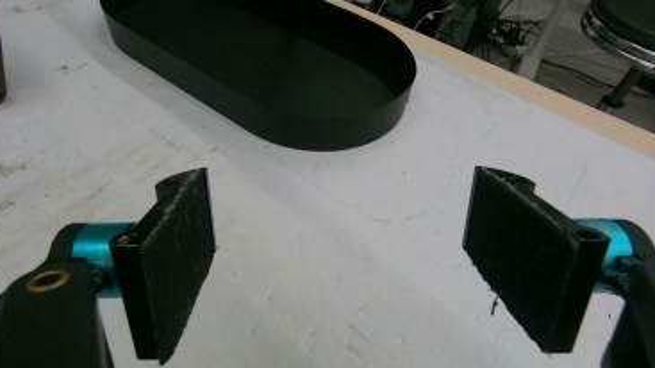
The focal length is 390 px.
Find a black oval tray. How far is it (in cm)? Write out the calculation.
Position in the image: (304, 72)
Endpoints: (161, 75), (414, 75)
Apparent span = 414 - 161 = 253 px
Physical span ≈ 19.9 cm
Distance = focal length · physical span / apparent span = 390 · 19.9 / 253 = 30.7 cm
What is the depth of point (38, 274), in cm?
7.1
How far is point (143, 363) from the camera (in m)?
0.17
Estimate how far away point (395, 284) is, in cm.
21.0
